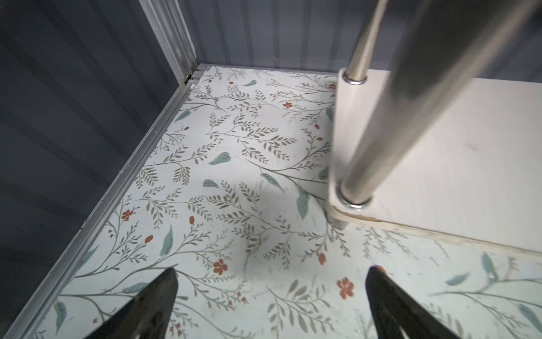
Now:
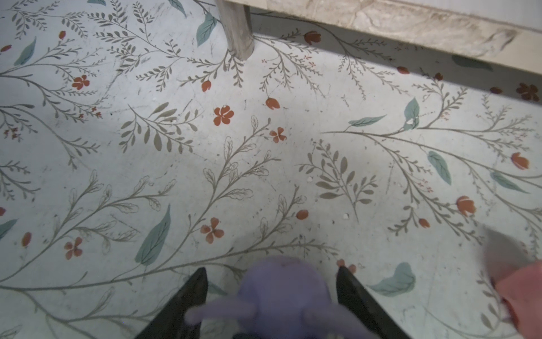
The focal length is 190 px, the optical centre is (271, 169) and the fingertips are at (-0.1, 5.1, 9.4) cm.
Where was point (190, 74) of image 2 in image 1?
[305, 248]
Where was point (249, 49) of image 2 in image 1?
[347, 223]
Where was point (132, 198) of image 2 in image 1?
out of view
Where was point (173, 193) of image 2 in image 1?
out of view
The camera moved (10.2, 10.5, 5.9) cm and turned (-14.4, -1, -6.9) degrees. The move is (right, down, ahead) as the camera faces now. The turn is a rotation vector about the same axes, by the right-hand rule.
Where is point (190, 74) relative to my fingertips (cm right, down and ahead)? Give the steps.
Match in image 1: (305, 248)
Lens distortion: small, but non-square pixels can throw off triangulation
Depth by eye: about 16.0 cm
Right of the camera: about -6.8 cm
Down from the camera: about -7.5 cm
Offset = (right, down, depth) - fingertips = (-6.8, -7.5, 16.0) - (-0.1, 5.1, 9.4) = (-6.7, -12.6, 6.6) cm
Is that point where the fingertips would close? no
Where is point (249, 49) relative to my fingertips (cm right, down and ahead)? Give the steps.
Match in image 1: (347, 223)
Lens distortion: small, but non-square pixels can throw off triangulation
Depth by eye: about 15.8 cm
Right of the camera: about -1.8 cm
Down from the camera: about -9.4 cm
Offset = (right, down, depth) - fingertips = (-1.8, -9.4, 15.8) - (-0.1, 5.1, 9.4) = (-1.7, -14.5, 6.4) cm
Is that point where the fingertips would close? no
